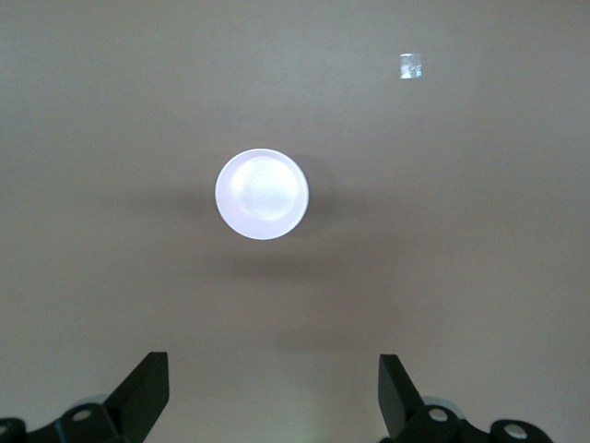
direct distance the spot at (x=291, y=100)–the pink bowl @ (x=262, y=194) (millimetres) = 133
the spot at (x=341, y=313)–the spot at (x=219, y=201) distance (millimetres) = 256
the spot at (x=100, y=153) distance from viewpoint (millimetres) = 489
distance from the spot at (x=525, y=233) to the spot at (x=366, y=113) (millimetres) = 299
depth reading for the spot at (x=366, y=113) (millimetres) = 480
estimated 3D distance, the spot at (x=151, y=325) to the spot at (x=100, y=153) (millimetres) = 270
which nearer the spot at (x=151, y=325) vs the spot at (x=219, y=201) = spot at (x=219, y=201)
